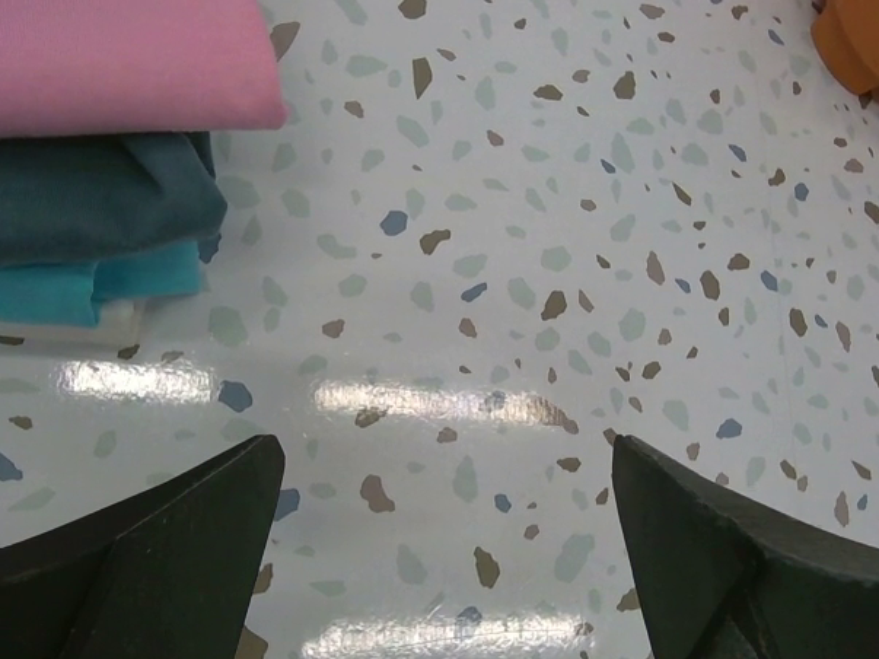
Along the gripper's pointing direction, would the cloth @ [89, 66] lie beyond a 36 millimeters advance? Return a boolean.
True
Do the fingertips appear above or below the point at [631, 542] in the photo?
Above
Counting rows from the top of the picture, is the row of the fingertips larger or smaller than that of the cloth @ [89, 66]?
Larger
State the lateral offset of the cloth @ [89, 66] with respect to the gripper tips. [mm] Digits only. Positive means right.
-98
